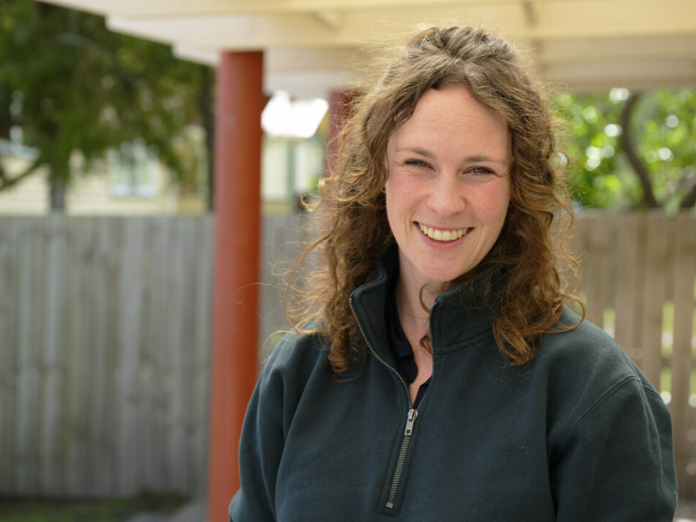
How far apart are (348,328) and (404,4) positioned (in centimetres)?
208

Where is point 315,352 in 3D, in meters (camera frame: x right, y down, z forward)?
(-0.07, 0.19, 1.81)

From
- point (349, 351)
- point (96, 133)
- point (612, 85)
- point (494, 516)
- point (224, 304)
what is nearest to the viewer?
point (494, 516)

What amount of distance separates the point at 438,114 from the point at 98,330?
566 centimetres

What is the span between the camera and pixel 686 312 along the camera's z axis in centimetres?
619

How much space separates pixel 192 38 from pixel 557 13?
183 cm

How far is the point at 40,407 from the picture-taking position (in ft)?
22.5

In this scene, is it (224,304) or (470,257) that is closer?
(470,257)

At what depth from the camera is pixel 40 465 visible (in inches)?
271

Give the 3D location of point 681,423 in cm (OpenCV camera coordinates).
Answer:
(245, 119, 632)

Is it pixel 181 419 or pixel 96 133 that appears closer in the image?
pixel 181 419

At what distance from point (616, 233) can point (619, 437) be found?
202 inches

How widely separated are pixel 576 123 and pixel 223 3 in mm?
6786

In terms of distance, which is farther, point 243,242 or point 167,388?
point 167,388

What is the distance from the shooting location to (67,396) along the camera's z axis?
22.4 feet

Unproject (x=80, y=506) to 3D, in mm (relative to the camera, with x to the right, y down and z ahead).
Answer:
(-2095, 1924, 6731)

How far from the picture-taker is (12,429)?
6.92m

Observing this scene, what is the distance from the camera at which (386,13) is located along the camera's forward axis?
4.25 meters

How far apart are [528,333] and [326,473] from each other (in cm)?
46

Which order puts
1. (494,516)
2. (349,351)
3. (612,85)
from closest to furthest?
(494,516) → (349,351) → (612,85)

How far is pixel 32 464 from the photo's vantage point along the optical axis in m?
6.91

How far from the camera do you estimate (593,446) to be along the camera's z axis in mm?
1438

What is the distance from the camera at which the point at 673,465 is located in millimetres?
1576
